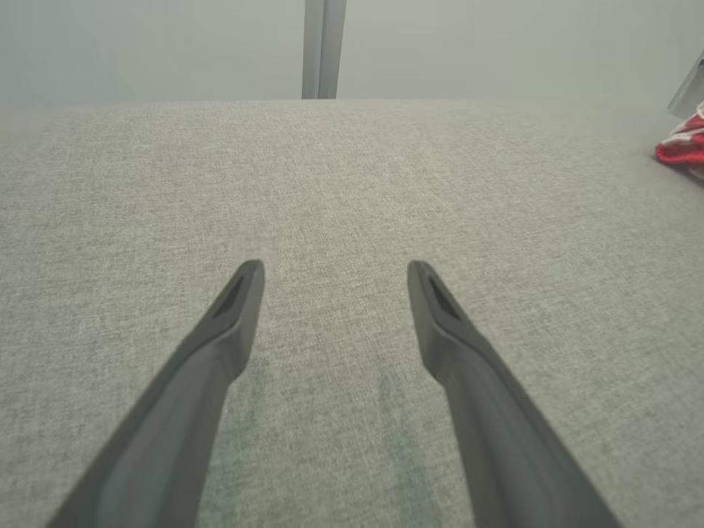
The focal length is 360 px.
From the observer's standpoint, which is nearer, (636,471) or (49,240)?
(636,471)

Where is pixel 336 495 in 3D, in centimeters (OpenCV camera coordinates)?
(-0.4, 6.5, 10.2)

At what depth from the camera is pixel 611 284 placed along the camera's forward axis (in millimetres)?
182

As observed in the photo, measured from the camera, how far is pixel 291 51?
0.546 m

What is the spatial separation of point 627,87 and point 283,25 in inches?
33.35

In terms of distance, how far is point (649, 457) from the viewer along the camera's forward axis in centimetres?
12.6

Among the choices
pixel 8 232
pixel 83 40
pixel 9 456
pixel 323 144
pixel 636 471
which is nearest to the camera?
pixel 9 456

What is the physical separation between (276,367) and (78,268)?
93mm

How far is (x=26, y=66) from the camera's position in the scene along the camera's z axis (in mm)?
420

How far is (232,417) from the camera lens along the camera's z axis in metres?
0.110

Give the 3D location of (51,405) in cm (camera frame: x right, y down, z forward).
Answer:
(-9.2, 4.3, 10.1)

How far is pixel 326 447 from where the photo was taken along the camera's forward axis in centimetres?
11.0

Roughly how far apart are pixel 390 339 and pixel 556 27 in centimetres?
83.6

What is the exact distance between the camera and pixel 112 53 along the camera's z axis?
45.2cm

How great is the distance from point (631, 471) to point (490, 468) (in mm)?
94

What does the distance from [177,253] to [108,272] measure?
0.027 meters

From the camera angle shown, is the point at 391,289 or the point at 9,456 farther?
the point at 391,289

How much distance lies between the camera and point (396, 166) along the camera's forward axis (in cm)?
23.0

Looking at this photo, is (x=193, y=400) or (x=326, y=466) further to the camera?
(x=326, y=466)

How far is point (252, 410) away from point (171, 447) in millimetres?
55

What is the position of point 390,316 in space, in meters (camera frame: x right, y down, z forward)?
(0.015, 0.021, 0.146)

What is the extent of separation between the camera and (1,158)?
0.181 metres

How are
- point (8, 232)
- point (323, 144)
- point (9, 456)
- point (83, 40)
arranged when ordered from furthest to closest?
1. point (83, 40)
2. point (323, 144)
3. point (8, 232)
4. point (9, 456)
